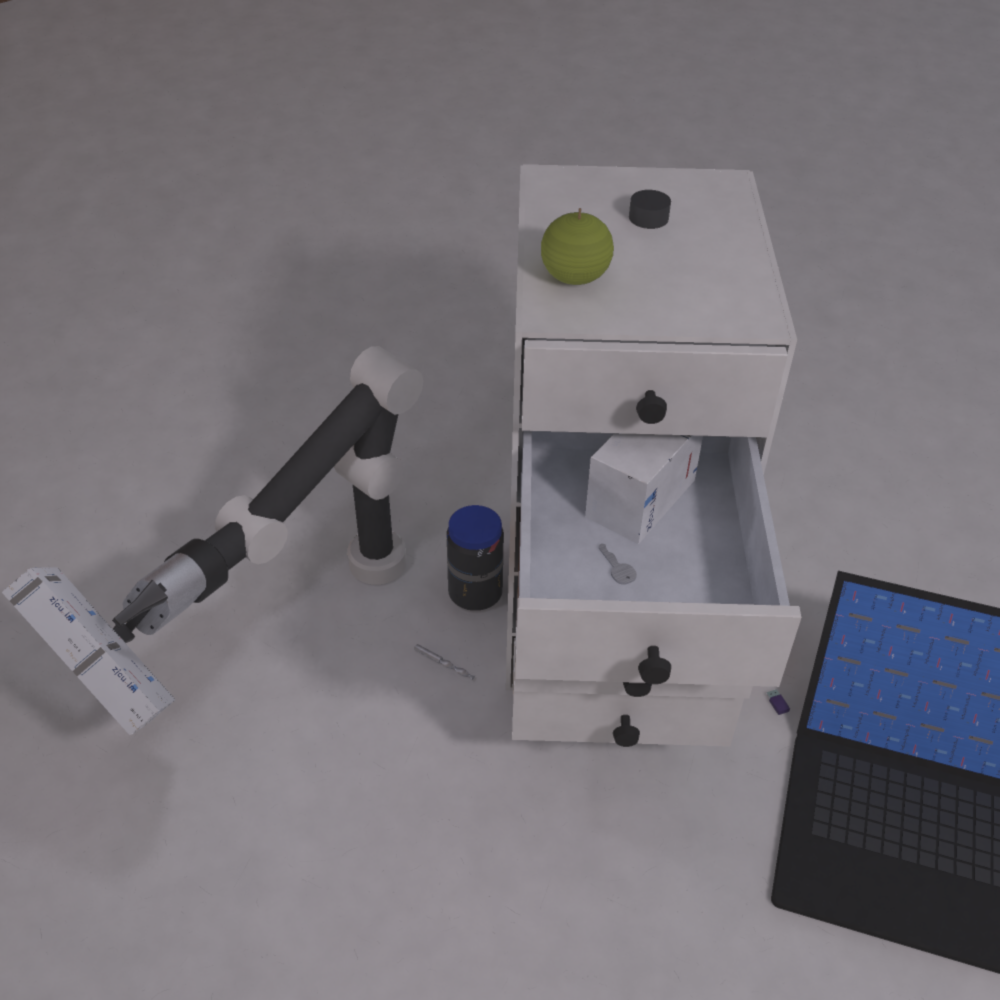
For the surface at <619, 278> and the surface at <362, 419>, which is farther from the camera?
surface at <362, 419>
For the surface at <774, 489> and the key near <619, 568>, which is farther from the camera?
surface at <774, 489>
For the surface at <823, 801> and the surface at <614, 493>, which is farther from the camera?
surface at <823, 801>
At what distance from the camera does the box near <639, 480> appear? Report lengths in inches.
40.8
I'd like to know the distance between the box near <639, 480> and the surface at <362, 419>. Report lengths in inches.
15.8
